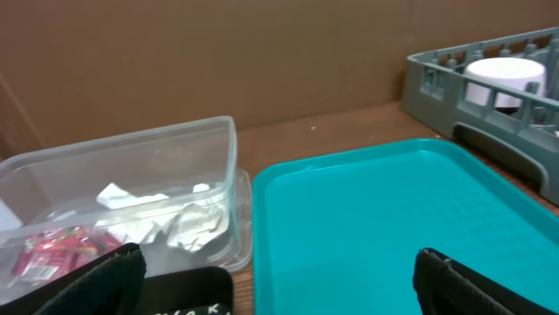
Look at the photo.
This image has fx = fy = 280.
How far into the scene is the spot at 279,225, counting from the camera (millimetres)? 346 millimetres
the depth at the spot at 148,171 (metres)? 0.424 metres
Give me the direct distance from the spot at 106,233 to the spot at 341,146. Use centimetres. 36.6 centimetres
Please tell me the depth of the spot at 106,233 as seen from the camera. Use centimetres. 31.0 centimetres
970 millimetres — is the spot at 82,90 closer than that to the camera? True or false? True
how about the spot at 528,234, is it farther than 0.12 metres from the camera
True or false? True
